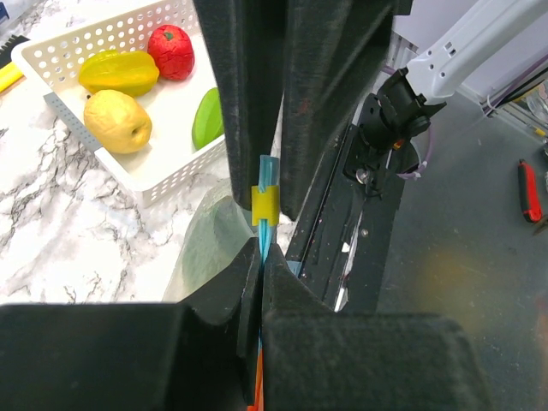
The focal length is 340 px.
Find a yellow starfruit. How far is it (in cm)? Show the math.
Location: (120, 73)
Edges: (80, 71), (158, 74)
Size in the image = sqrt((158 - 80)^2 + (74 - 71)^2) = 78 px
Real size ≈ 9.4 cm
Depth = focal length * real size / size in the image = 340 * 9.4 / 78 = 41.0 cm
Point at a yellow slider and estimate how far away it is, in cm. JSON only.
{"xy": [265, 203], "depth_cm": 11.6}
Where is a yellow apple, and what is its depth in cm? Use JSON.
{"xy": [119, 122], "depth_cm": 37.5}
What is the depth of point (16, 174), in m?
0.38
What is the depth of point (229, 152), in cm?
10.8
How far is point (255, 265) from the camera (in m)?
0.11
